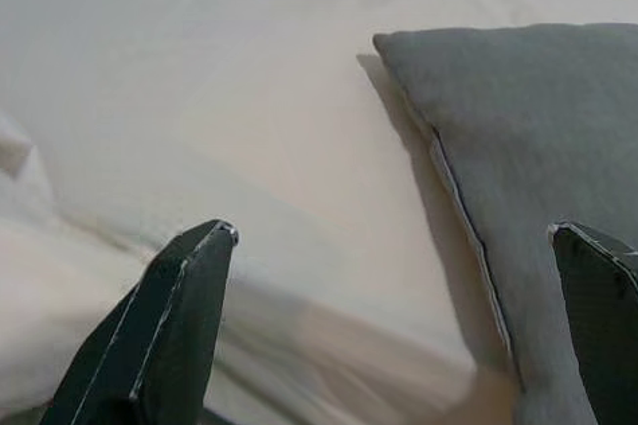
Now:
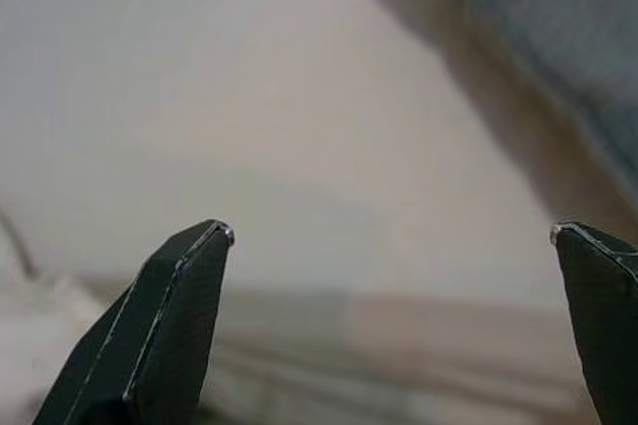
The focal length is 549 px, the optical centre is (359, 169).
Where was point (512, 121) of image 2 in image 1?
[429, 227]
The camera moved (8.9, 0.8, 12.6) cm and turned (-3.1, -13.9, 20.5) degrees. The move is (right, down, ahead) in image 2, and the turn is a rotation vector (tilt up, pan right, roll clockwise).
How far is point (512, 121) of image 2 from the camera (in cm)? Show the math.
In image 1: (429, 227)
Lens distortion: small
With the camera's turn undone = (429, 227) rotated by (3.1, 13.9, -20.5) degrees = (580, 146)
Parallax in x = 580 - 512 = 68 px
Pixels from centre = 580 - 359 = 221 px
Depth = (focal length * move right - pixels from centre * move ahead) / parallax = (549 * 8.9 - 221 * 12.6) / 68 = (4886.1 - 2784.6) / 68 = 2101.5 / 68 = 30.9 cm
